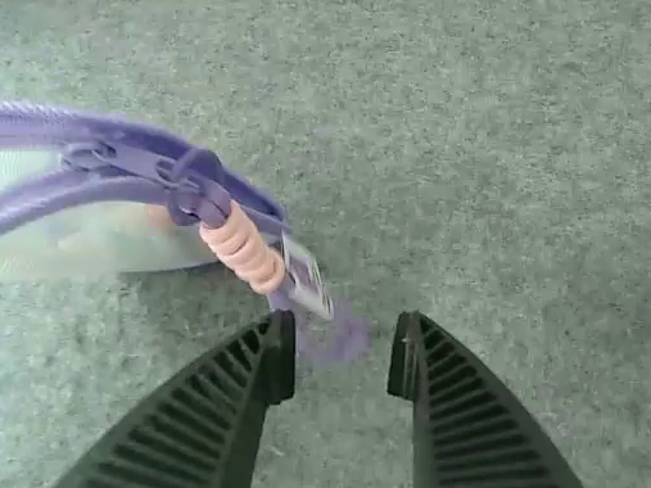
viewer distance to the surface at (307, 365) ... 32 centimetres
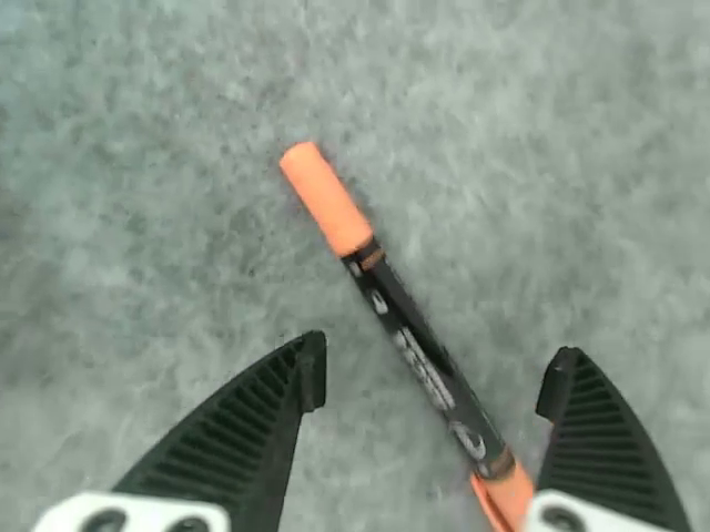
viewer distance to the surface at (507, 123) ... 12 centimetres
